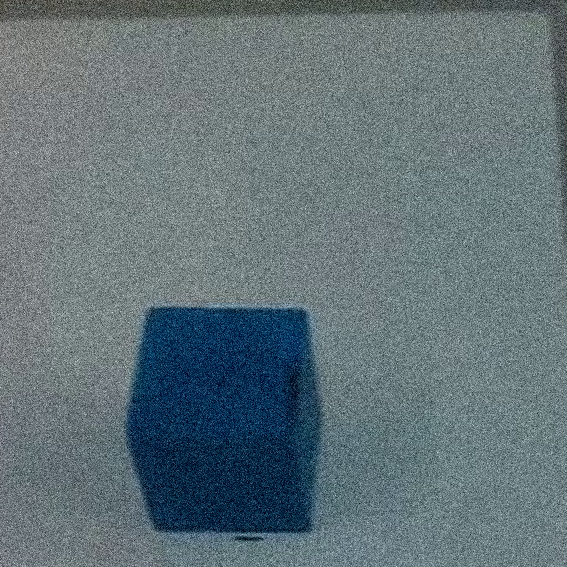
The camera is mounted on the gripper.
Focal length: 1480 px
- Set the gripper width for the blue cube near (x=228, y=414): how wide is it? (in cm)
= 5.8
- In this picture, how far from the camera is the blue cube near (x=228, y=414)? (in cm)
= 41.4
